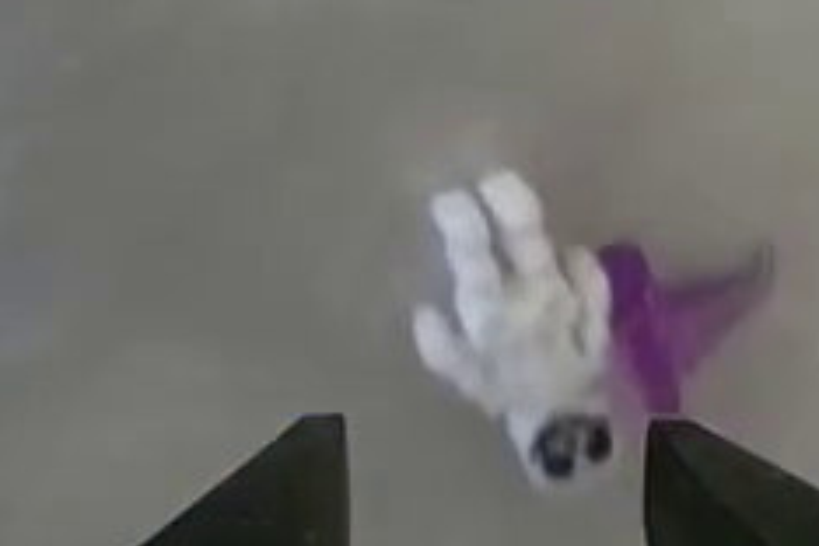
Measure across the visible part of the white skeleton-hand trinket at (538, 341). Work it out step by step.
Actual size ≈ 2.8 cm
Endpoints: (434, 227), (611, 421)
Size in pixels = sqrt((611 - 434)^2 + (421 - 227)^2) = 263 px
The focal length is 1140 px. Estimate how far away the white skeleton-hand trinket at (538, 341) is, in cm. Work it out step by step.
Distance = focal length * actual size / size in pixels = 1140 * 2.8 / 263 = 12.1 cm
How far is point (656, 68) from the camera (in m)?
0.12
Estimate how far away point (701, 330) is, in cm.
13.1
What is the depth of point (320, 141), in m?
0.11
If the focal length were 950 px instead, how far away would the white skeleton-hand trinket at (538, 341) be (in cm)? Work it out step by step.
Distance = focal length * actual size / size in pixels = 950 * 2.8 / 263 = 10.1 cm
